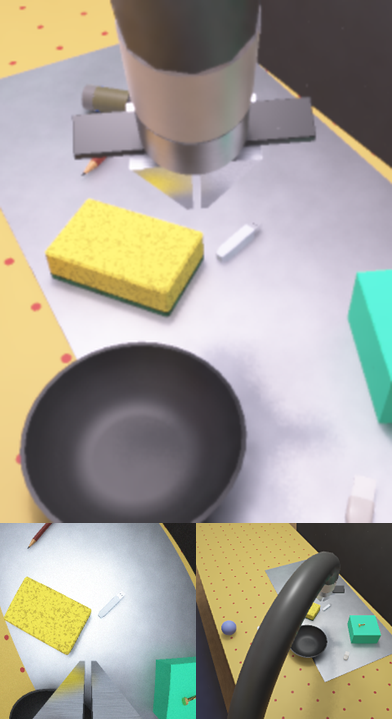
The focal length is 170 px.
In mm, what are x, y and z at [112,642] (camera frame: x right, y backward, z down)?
(23, -262, 33)

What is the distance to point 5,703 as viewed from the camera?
0.242 metres

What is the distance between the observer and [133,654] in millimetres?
263

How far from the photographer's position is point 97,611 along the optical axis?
264 mm

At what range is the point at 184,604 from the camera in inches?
10.92

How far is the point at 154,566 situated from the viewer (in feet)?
0.913

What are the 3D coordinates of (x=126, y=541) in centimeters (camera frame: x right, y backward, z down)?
(5.1, -27.8, -13.9)

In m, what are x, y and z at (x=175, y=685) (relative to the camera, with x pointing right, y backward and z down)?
(0.108, -0.209, 0.087)

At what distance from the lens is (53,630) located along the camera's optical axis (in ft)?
0.739

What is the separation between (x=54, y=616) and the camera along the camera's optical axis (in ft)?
0.744

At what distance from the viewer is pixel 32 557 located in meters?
0.264

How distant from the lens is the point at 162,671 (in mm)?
235
